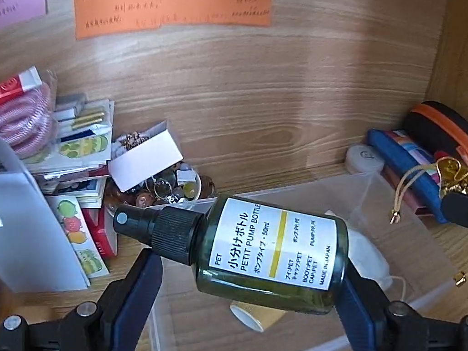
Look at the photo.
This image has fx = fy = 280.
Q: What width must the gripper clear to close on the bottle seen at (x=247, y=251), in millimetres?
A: 37 mm
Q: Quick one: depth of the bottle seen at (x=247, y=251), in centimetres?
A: 9.0 cm
